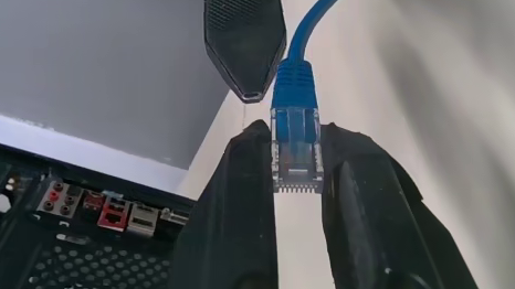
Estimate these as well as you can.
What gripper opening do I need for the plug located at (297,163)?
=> 11 millimetres.
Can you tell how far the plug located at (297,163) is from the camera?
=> 90 millimetres.
